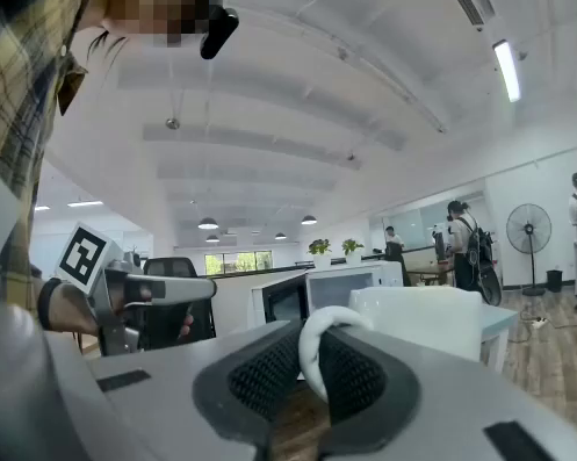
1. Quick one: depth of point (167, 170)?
~12.7 feet
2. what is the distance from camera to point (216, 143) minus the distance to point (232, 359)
~10.9 feet
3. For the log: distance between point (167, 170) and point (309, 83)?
~12.2 feet
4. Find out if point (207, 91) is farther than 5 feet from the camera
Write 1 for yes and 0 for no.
1
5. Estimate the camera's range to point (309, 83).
~7.4 feet
